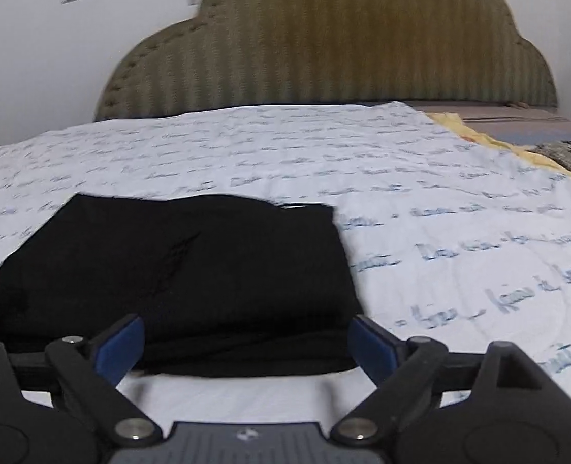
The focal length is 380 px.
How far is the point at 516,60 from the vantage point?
1.44 m

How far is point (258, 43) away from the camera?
121.0 cm

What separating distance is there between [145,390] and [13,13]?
4.935 ft

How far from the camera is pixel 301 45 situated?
1.25 metres

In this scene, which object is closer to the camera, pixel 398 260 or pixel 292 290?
pixel 292 290

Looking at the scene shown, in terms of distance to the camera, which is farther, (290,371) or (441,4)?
(441,4)

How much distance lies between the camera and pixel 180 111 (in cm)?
125.1

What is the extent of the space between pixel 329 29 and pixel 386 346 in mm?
1373

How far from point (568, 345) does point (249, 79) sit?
50.05 inches

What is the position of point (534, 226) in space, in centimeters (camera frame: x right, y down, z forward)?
(26.1, -0.6, 33.7)

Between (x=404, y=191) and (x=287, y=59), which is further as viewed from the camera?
(x=287, y=59)

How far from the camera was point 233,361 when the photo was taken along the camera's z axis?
19.8cm

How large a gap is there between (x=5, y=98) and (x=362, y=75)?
54.40 inches

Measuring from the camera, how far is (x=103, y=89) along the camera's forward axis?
1.18 meters

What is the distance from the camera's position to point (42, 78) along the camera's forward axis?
3.626 ft

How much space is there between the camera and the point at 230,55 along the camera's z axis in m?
1.21

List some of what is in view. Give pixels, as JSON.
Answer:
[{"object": "pants", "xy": [182, 282]}]

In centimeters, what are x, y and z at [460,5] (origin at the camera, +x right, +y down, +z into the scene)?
(76.3, -95.4, 128.8)
